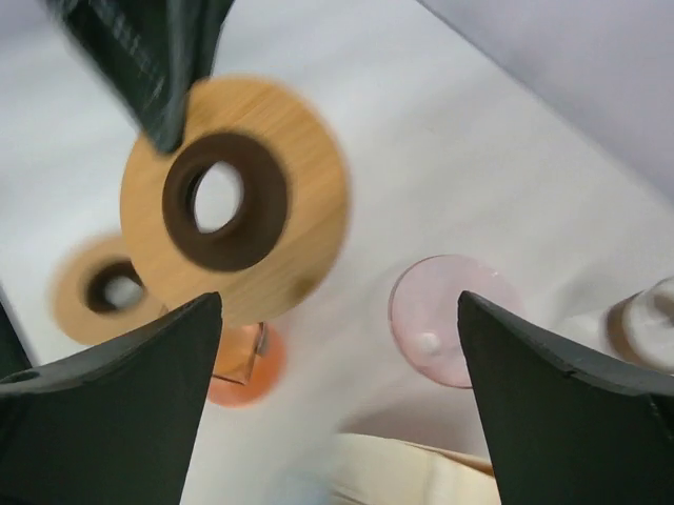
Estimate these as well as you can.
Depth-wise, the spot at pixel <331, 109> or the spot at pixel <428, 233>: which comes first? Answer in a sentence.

From the camera's viewpoint, the closer of the spot at pixel <331, 109> and the spot at pixel <428, 233> is the spot at pixel <428, 233>.

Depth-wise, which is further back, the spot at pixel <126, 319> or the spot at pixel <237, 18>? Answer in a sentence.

Out of the spot at pixel <126, 319> and the spot at pixel <237, 18>, the one further from the camera is the spot at pixel <237, 18>.

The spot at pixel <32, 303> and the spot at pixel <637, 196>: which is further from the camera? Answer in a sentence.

Between the spot at pixel <637, 196> and the spot at pixel <32, 303>, the one that lies farther from the camera is the spot at pixel <637, 196>.

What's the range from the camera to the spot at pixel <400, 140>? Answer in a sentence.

The spot at pixel <400, 140> sits 54.3cm from the camera.

